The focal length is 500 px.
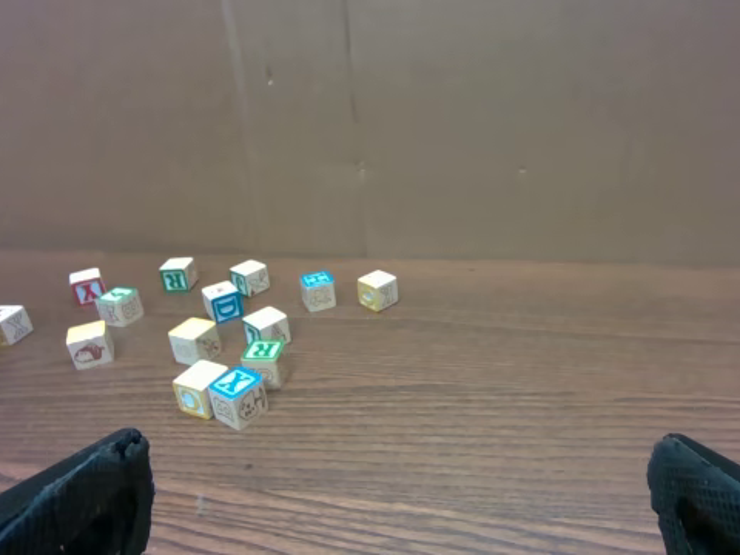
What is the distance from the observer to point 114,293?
1.771ft

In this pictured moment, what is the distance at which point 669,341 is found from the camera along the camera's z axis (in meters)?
0.431

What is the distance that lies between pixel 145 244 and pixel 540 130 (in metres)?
0.560

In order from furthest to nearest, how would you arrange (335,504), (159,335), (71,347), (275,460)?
(159,335) > (71,347) > (275,460) > (335,504)

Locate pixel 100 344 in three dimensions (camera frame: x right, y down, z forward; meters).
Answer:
(-0.240, 0.060, 0.469)

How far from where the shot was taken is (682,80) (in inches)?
19.21

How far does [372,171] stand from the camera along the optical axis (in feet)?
1.996

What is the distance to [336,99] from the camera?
581 millimetres

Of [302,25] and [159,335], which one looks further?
[302,25]

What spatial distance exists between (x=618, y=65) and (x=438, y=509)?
0.465 meters

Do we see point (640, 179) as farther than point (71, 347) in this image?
Yes

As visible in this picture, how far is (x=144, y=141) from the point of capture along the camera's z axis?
26.42 inches

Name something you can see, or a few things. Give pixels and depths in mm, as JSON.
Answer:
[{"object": "brown cardboard wall", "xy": [541, 125], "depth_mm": 540}]

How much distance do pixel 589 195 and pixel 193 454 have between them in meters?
0.478

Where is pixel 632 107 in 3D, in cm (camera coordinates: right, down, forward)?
(28.1, -18.2, 50.9)

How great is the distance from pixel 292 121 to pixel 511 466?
1.505 feet

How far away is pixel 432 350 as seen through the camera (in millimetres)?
453

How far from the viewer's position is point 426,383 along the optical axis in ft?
1.344
